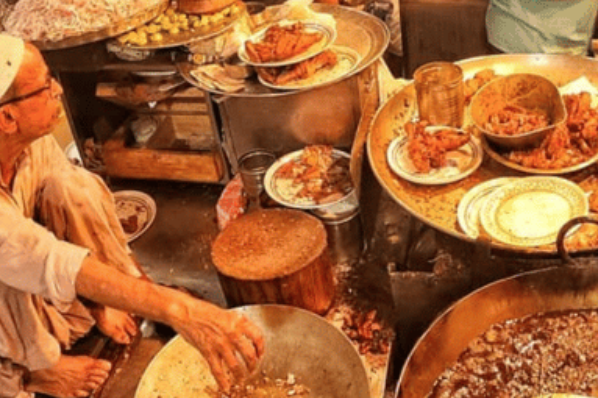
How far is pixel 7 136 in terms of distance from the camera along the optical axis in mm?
2593

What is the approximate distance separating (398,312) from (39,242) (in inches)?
53.5

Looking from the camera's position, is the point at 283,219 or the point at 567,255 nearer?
the point at 567,255

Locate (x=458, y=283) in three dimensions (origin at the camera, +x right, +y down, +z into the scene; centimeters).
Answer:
(62, 33, 268)

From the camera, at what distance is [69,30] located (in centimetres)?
362

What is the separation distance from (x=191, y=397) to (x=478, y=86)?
195 centimetres

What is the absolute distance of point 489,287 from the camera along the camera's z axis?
8.09 ft

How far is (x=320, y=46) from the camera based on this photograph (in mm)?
3412

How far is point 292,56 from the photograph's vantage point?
333 cm

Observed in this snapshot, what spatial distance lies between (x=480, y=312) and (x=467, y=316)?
2.3 inches

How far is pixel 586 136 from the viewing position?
9.56 ft

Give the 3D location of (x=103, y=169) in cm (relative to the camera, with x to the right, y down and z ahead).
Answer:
(-114, -19, 433)

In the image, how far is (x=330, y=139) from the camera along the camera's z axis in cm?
367

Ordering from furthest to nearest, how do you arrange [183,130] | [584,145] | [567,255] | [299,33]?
[183,130] → [299,33] → [584,145] → [567,255]

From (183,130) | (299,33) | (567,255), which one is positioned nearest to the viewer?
(567,255)

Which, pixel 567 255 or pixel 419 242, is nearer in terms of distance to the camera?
pixel 567 255

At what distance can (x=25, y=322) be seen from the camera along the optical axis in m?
2.80

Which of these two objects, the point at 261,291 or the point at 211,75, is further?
the point at 211,75

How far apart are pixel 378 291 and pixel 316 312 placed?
41 cm

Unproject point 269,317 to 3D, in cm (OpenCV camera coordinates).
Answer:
(-10, 45, 275)

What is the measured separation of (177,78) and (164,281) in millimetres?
1129

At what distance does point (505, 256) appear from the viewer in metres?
2.57

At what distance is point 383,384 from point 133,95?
216 cm
